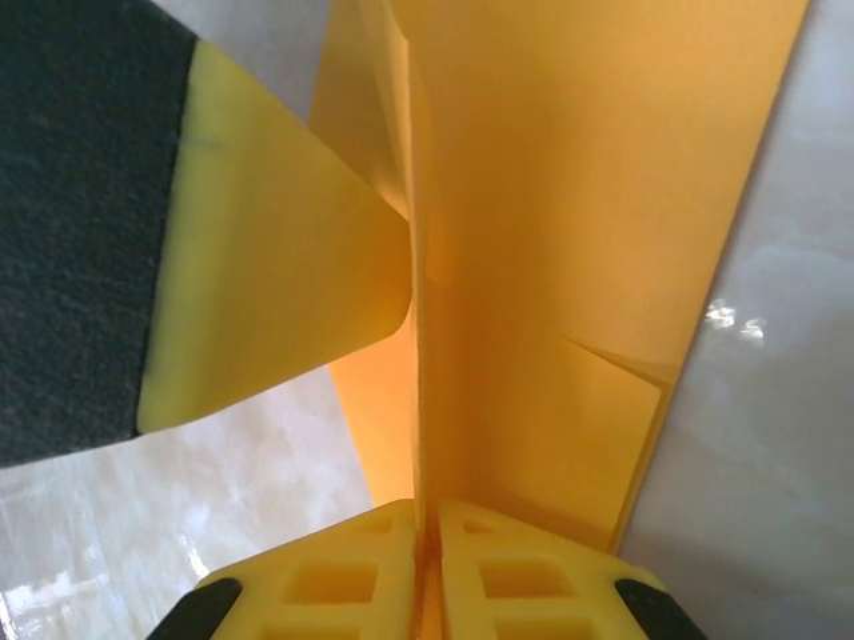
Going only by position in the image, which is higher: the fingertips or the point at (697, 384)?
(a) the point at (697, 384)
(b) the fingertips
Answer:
a
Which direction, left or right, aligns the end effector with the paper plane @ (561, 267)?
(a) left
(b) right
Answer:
b
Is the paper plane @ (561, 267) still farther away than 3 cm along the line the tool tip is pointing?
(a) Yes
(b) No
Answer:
b
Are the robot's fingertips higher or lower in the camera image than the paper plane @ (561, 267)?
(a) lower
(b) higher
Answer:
a
